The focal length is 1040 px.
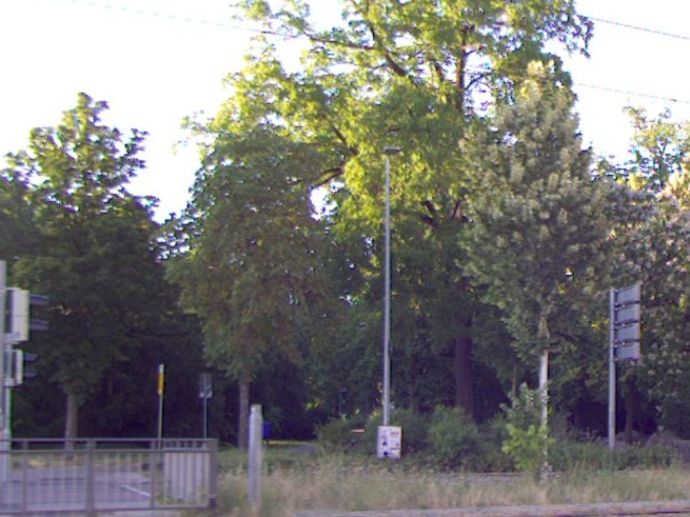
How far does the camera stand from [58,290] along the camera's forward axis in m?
37.8

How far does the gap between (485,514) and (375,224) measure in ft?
68.0

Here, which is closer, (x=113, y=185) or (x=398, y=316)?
(x=398, y=316)

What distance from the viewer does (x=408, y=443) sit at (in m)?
29.6

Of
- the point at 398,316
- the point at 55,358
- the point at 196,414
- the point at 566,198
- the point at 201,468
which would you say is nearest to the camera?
the point at 201,468

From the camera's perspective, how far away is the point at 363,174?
32091 millimetres

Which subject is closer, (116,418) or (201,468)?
(201,468)

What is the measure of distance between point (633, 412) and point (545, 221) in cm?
4610

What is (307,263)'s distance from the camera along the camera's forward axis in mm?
29053

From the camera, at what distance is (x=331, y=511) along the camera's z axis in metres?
13.2

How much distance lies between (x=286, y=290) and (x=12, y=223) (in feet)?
34.7

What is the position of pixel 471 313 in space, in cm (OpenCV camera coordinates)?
(404, 165, 3284)

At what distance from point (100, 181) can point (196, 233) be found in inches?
390

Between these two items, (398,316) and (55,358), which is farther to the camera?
(55,358)

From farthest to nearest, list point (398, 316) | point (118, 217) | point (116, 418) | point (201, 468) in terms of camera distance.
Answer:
1. point (116, 418)
2. point (118, 217)
3. point (398, 316)
4. point (201, 468)

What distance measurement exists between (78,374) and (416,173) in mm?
13857

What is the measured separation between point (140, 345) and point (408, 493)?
31237 millimetres

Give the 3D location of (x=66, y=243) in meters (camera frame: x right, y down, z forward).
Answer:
(-9.19, -0.38, 37.56)

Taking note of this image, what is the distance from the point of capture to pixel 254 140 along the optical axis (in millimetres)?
29486

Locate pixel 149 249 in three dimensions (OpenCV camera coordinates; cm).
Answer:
(-652, -21, 3746)

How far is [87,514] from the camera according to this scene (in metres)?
12.9

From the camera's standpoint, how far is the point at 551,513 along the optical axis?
1319 centimetres

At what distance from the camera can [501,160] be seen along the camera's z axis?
18455 millimetres
